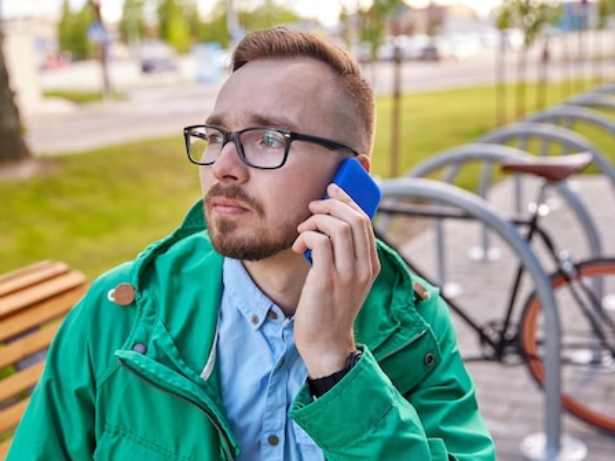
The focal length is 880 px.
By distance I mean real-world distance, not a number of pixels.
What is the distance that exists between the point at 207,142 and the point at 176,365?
0.51 m

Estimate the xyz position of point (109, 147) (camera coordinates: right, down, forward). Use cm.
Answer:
(-313, -130, 1370)

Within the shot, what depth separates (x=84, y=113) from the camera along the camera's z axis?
2882 centimetres

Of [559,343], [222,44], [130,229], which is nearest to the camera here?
[559,343]

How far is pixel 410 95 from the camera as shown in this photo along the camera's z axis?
93.4 ft

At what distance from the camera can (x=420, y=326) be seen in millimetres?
1950

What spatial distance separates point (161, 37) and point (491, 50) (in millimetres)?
28245

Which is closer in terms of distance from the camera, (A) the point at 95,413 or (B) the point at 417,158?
(A) the point at 95,413

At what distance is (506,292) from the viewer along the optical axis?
658 cm

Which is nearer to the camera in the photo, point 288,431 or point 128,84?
point 288,431

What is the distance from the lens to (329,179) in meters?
1.89

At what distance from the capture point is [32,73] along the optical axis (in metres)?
30.7

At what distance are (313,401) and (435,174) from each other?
11165mm

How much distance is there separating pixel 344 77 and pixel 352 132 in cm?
13

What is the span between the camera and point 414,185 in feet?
13.4

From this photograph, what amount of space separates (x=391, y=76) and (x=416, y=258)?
3466 centimetres

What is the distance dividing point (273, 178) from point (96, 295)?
51cm

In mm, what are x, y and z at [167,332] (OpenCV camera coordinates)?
(-304, 221, 1889)

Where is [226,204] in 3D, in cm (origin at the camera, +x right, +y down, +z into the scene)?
(-17, -6, 185)

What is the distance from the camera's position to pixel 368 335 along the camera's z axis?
1.93 m

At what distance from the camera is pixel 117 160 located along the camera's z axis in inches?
476

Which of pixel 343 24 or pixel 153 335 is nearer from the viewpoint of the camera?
pixel 153 335

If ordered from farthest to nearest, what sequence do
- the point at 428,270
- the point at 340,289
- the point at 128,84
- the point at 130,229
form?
the point at 128,84
the point at 130,229
the point at 428,270
the point at 340,289
